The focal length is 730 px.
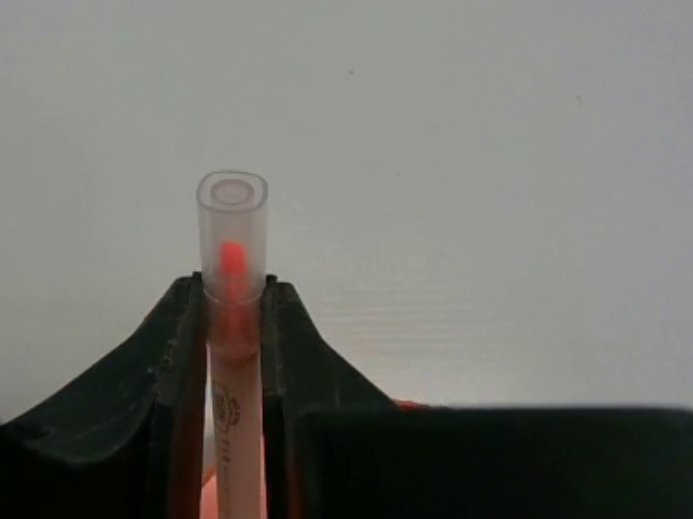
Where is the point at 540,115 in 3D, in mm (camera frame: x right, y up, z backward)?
(106, 80, -408)

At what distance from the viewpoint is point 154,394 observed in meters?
0.088

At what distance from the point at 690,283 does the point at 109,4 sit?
33.8 cm

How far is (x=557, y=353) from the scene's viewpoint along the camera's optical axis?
369 millimetres

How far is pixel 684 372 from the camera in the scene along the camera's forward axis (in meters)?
0.385

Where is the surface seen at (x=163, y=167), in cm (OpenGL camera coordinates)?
(-8.8, 4.4, -34.0)

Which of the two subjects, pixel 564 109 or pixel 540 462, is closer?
pixel 540 462

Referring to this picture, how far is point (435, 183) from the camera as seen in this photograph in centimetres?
37.8

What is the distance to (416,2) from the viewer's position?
0.408 meters

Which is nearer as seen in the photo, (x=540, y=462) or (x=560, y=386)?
(x=540, y=462)

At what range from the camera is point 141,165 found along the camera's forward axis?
33.7 cm

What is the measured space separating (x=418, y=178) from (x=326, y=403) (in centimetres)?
29.8

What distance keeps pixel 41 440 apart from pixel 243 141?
0.295 m

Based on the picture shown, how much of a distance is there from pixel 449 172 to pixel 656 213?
0.119 m

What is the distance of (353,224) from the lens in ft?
1.177

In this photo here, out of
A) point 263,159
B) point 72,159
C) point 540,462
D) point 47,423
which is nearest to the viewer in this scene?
point 540,462

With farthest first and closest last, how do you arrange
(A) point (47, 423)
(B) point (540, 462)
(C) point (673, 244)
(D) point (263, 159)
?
(C) point (673, 244) → (D) point (263, 159) → (A) point (47, 423) → (B) point (540, 462)

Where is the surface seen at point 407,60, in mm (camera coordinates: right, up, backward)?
(33, 109, -395)

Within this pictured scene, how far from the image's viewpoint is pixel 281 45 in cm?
37.6

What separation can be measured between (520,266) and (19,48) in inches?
10.74

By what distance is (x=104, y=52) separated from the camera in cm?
34.7

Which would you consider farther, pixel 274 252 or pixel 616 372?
pixel 616 372
